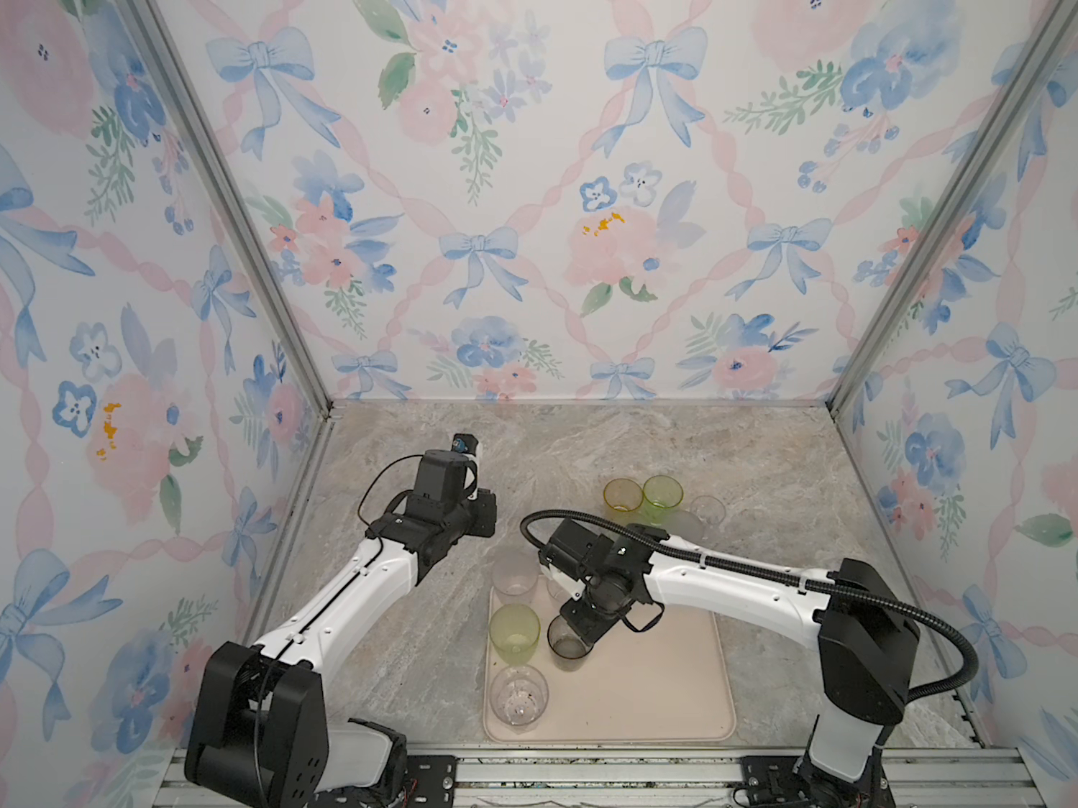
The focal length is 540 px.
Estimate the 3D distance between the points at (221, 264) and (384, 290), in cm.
27.7
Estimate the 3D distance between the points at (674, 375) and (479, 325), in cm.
46.0
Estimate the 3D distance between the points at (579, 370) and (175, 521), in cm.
80.9
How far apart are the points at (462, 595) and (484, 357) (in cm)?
52.9
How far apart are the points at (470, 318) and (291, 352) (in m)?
0.382
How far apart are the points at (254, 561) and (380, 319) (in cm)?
53.3
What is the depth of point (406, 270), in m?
1.036
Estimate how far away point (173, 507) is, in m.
0.768
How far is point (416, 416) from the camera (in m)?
1.225
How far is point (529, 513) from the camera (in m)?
0.671
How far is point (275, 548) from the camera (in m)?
1.057
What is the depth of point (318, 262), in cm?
101.2
